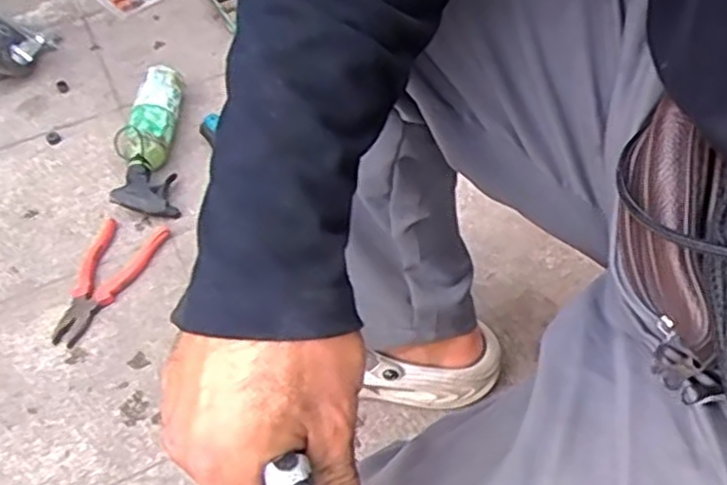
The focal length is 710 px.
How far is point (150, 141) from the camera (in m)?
0.981
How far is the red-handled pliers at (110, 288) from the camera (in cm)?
87.7
